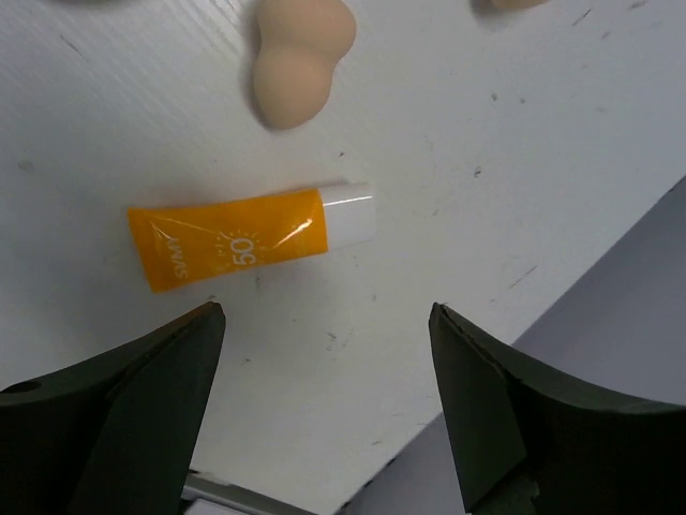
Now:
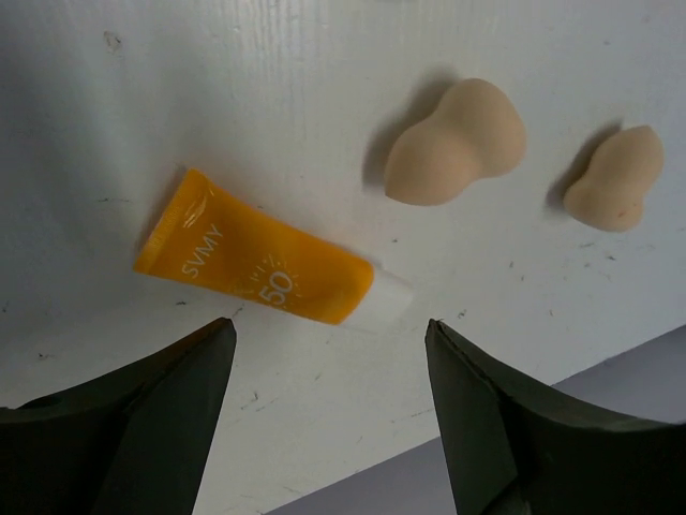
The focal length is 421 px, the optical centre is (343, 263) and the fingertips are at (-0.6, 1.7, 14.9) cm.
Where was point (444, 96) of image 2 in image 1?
[258, 22]
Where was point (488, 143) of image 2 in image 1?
[308, 37]
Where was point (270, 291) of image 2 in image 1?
[239, 256]
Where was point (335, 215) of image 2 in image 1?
[268, 169]
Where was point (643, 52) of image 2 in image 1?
out of view
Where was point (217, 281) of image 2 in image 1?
[202, 271]
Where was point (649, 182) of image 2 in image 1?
out of view
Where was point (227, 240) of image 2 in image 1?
[184, 240]
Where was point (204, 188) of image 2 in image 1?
[144, 216]
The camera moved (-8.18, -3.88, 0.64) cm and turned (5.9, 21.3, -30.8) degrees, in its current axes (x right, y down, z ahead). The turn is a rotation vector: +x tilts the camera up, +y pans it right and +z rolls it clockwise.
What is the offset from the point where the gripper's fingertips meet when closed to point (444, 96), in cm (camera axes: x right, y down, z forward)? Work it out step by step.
In image 1: (258, 22)
Lens distortion: small
Corrected for the turn = (258, 22) rotated by (-5.9, -21.3, 30.8) degrees = (232, 6)
Parallax in x = 232 - 444 = -212 px
Pixels from centre = 232 - 343 = -111 px
Depth = (focal length * move right - pixels from centre * move ahead) / parallax = (421 * (-8.18) - (-111) * 0.64) / (-212) = (-3443.78 - (-71.04)) / (-212) = -3372.74 / (-212) = 15.9 cm
Right of the camera = (x - centre x) * depth / focal length = (444 - 343) * 15.9 / 421 = 3.8 cm
Down from the camera = (y - centre y) * depth / focal length = (96 - 263) * 15.9 / 421 = -6.3 cm
Offset = (right, down, depth) - fingertips = (3.8, -6.3, 15.9) - (-0.6, 1.7, 14.9) = (4.4, -8.0, 1.0) cm
Between the fingers? no
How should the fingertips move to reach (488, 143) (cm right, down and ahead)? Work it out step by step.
In image 1: (308, 37)
Lens distortion: small
Corrected for the turn = (308, 37) rotated by (-5.9, -21.3, 30.8) degrees = (268, 52)
Parallax in x = 268 - 488 = -220 px
Pixels from centre = 268 - 343 = -75 px
Depth = (focal length * move right - pixels from centre * move ahead) / parallax = (421 * (-8.18) - (-75) * 0.64) / (-220) = (-3443.78 - (-48)) / (-220) = -3395.78 / (-220) = 15.4 cm
Right of the camera = (x - centre x) * depth / focal length = (488 - 343) * 15.4 / 421 = 5.3 cm
Down from the camera = (y - centre y) * depth / focal length = (143 - 263) * 15.4 / 421 = -4.4 cm
Offset = (right, down, depth) - fingertips = (5.3, -4.4, 15.4) - (-0.6, 1.7, 14.9) = (5.9, -6.1, 0.5) cm
Between the fingers? no
